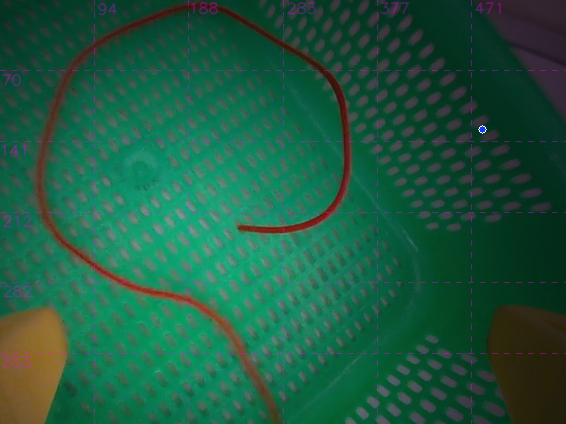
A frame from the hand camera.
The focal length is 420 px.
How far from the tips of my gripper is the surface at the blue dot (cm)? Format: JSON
{"result_cm": 12.8}
